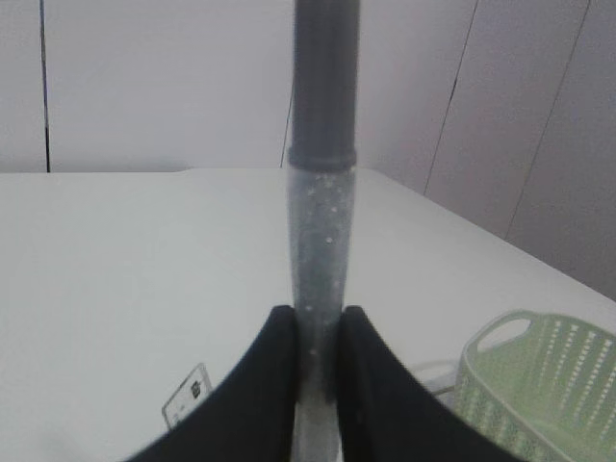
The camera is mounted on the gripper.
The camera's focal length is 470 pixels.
- Which of pixel <278, 394> or pixel <29, 21> is the shorter distance from the camera?
A) pixel <29, 21> B) pixel <278, 394>
- B
- Which of pixel <99, 241> or pixel <588, 206> is the shorter distance from the camera?
A) pixel <588, 206> B) pixel <99, 241>
- B
- Which of pixel <213, 96> or pixel <544, 426> is the shorter distance from the camera?
A) pixel <213, 96> B) pixel <544, 426>
- B
- Distance of pixel <346, 438> from the lens?
A) 62 mm B) 101 mm
- B
- Could you tell me how far apart pixel <213, 96> and pixel <588, 206> really are?
A) 1423 mm B) 856 mm
- B
